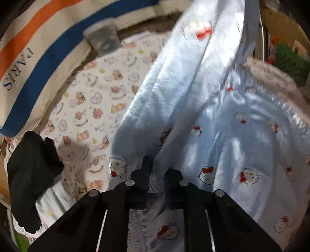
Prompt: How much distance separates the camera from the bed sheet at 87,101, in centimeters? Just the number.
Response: 29

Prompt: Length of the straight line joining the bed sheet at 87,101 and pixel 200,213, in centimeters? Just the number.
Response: 35

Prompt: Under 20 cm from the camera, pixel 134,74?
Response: nope

